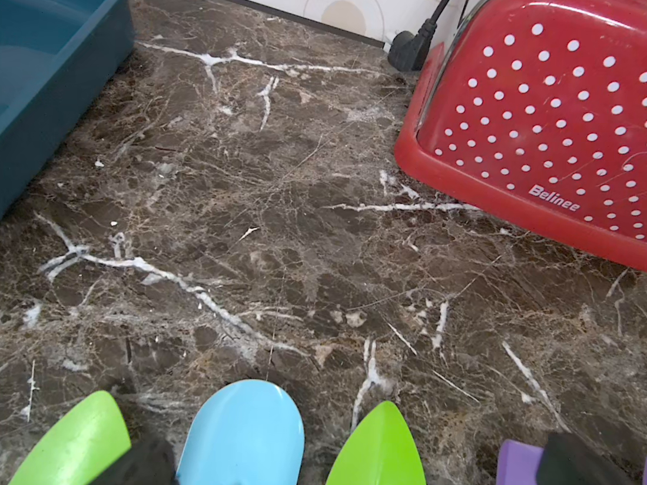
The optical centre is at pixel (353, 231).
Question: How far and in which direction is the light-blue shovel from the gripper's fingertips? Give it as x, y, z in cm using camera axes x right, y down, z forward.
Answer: (-7.2, 8.6, 14.9)

